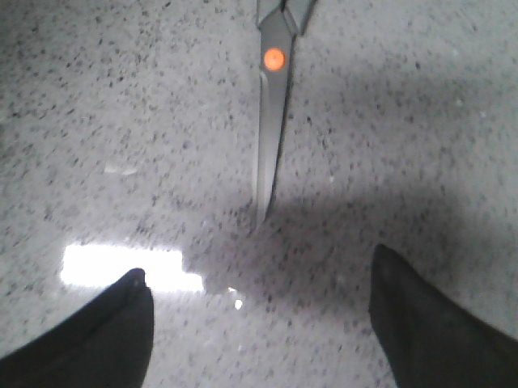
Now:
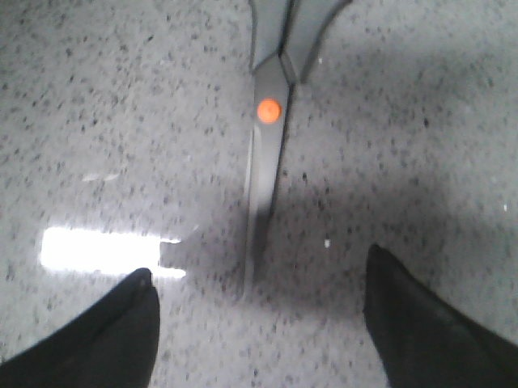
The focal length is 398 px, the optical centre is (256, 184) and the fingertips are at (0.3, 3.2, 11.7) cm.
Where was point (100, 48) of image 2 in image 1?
[125, 14]
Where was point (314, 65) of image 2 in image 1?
[314, 15]
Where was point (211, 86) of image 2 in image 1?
[222, 43]
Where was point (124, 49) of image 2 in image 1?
[145, 15]
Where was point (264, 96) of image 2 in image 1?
[269, 45]
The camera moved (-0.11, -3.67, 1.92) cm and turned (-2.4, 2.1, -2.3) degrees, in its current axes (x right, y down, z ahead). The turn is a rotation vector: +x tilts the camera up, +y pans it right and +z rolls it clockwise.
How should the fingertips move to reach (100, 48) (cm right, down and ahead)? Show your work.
Same point in image 1: (125, 14)
Lens distortion: small
Without the rotation = (125, 14) rotated by (2.4, -2.1, 2.3) degrees = (113, -14)
Shift in y = -14 − 48 = -62 px
Pixels from centre = -14 − 184 = -198 px
Depth = (focal length × move down − pixels from centre × move ahead) / shift = (398 × (-3.67) − (-198) × 1.92) / (-62) = (-1460.66 − (-380.16)) / (-62) = -1080.5 / (-62) = 17.4 cm
Right of the camera = (x − centre x) × depth / focal length = (100 − 256) × 17.4 / 398 = -6.8 cm
Down from the camera = (y − centre y) × depth / focal length = (48 − 184) × 17.4 / 398 = -5.9 cm
Offset = (right, down, depth) − fingertips = (-6.8, -5.9, 17.4) − (0.3, 3.2, 11.7) = (-7.1, -9.1, 5.7) cm
Between the fingers? no
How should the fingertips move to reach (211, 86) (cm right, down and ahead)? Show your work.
Same point in image 1: (222, 43)
Lens distortion: small
Without the rotation = (222, 43) rotated by (2.4, -2.1, 2.3) degrees = (213, 22)
Shift in y = 22 − 86 = -64 px
Pixels from centre = 22 − 184 = -162 px
Depth = (focal length × move down − pixels from centre × move ahead) / shift = (398 × (-3.67) − (-162) × 1.92) / (-64) = (-1460.66 − (-311.04)) / (-64) = -1149.62 / (-64) = 18.0 cm
Right of the camera = (x − centre x) × depth / focal length = (211 − 256) × 18.0 / 398 = -2.0 cm
Down from the camera = (y − centre y) × depth / focal length = (86 − 184) × 18.0 / 398 = -4.4 cm
Offset = (right, down, depth) − fingertips = (-2.0, -4.4, 18.0) − (0.3, 3.2, 11.7) = (-2.3, -7.6, 6.3) cm
Between the fingers? no
